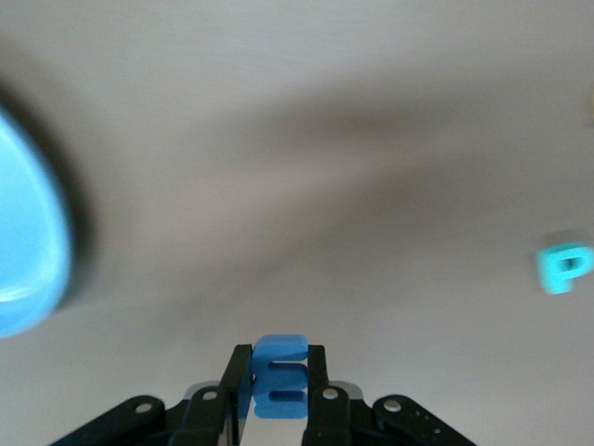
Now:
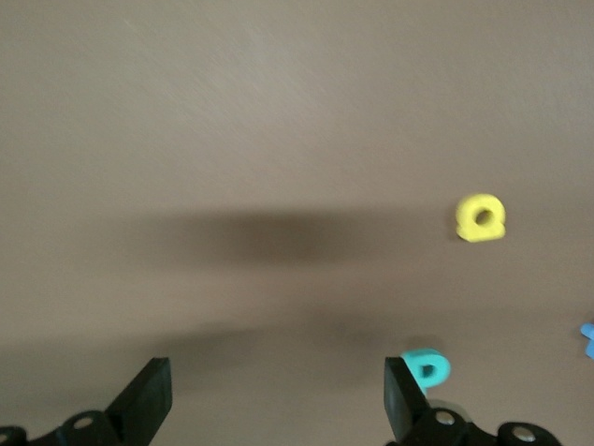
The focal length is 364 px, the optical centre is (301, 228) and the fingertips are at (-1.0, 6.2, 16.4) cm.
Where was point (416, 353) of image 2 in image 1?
[555, 249]
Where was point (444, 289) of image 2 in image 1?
[584, 179]
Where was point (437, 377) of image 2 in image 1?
[583, 267]
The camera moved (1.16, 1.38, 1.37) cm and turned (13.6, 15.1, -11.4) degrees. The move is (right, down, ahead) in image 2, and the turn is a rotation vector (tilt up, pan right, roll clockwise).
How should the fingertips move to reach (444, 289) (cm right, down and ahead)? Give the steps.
Match in image 1: (584, 179)
Lens distortion: small
With the camera's turn undone = (584, 179) rotated by (-13.6, -15.1, 11.4) degrees = (452, 307)
Disparity in y = 307 − 289 = 18 px
Pixels from centre = 307 − 228 = 79 px
Depth = (focal length × move down − pixels from centre × move ahead) ÷ disparity = (364 × 1.38 − 79 × 1.37) ÷ 18 = (502.32 − 108.23) ÷ 18 = 394.09 ÷ 18 = 21.9 cm
Right of the camera = (x − centre x) × depth ÷ focal length = (444 − 301) × 21.9 ÷ 364 = 8.6 cm
Down from the camera = (y − centre y) × depth ÷ focal length = (289 − 228) × 21.9 ÷ 364 = 3.7 cm
Offset = (right, down, depth) − fingertips = (8.6, 3.7, 21.9) − (-1.0, 6.2, 16.4) = (9.6, -2.5, 5.5) cm
If I closed now, would that point be between the fingertips? no
